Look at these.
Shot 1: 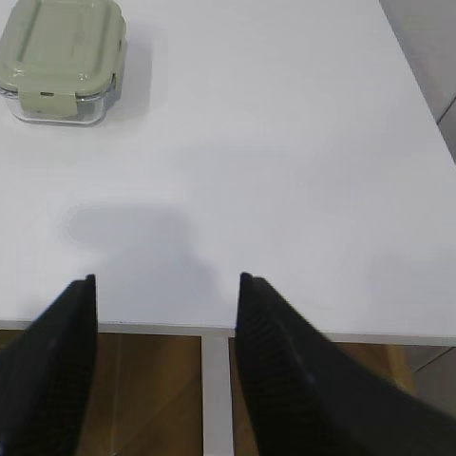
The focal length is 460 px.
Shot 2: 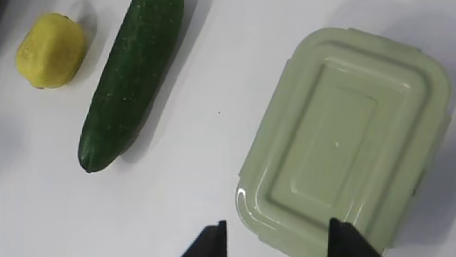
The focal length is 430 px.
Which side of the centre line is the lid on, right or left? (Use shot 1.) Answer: Left.
